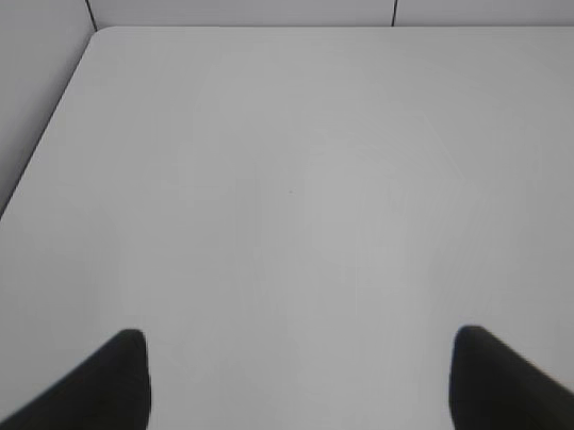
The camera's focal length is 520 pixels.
1. So how far away from us is the surface at [345, 113] in this picture? (in metres)
0.566 m
2. Estimate how far from the lens the surface at [564, 1] is. (in metres)
0.666 m
3. Which one is more in the foreground, the surface at [400, 310] or the surface at [3, 108]?
the surface at [400, 310]
